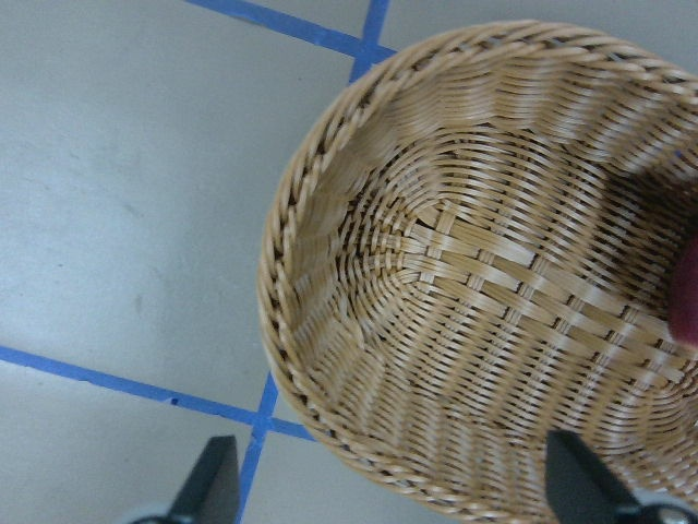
- Find the distance between pixel column 476, row 368 and the camera.
- 31.8 centimetres from the camera.
- Estimate depth: pixel column 424, row 406.
- It's about 31.4 centimetres away.
- How far back from the lens is pixel column 244, row 194?
- Pixel column 244, row 194 sits about 29.8 centimetres away.
- How much distance separates the camera from pixel column 622, row 391?
- Somewhere near 32.3 centimetres.
